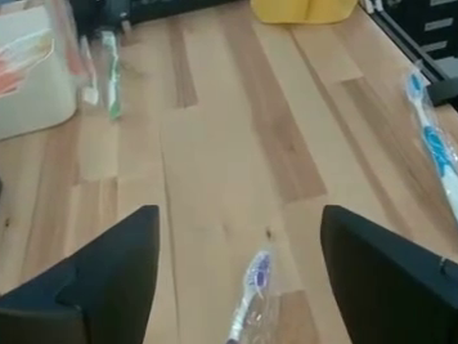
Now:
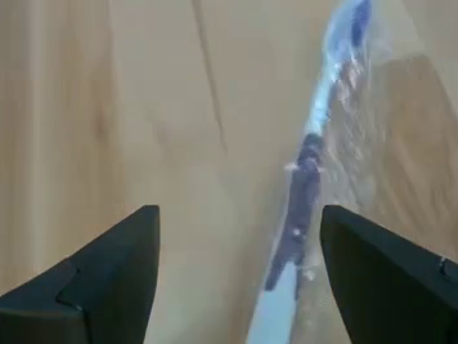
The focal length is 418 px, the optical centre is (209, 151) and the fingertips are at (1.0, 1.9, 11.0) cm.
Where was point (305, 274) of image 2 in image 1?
out of view
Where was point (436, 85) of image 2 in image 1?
[307, 313]
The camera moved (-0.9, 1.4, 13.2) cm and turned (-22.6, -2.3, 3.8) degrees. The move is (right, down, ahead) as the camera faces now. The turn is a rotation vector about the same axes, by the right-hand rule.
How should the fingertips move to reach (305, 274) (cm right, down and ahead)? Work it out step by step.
In image 1: out of view, so can't triangulate
Depth by eye ≈ 14.8 cm
Right of the camera = (x - centre x) × depth / focal length = (305 - 209) × 14.8 / 418 = 3.4 cm
Down from the camera = (y - centre y) × depth / focal length = (274 - 151) × 14.8 / 418 = 4.4 cm
From the fingertips = (right, down, depth) - fingertips = (3.4, 4.4, 14.8) - (1.0, 1.9, 11.0) = (2.4, 2.5, 3.8) cm
If I closed now, would that point be between the fingertips? no
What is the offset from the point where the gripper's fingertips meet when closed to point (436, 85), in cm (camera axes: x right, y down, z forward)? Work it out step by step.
In image 1: (307, 313)
Lens distortion: small
Without the rotation = (307, 313) rotated by (22.6, 2.3, -3.8) degrees = (323, 135)
Parallax in x = 323 - 436 = -113 px
Pixels from centre = 323 - 209 = 114 px
Depth = (focal length × move right - pixels from centre × move ahead) / parallax = (418 × (-0.9) - 114 × 13.2) / (-113) = (-376.2 - 1504.8) / (-113) = -1881 / (-113) = 16.6 cm
Right of the camera = (x - centre x) × depth / focal length = (436 - 209) × 16.6 / 418 = 9.0 cm
Down from the camera = (y - centre y) × depth / focal length = (85 - 151) × 16.6 / 418 = -2.6 cm
From the fingertips = (right, down, depth) - fingertips = (9.0, -2.6, 16.6) - (1.0, 1.9, 11.0) = (8.0, -4.5, 5.6) cm
If I closed now, would that point be between the fingertips? no
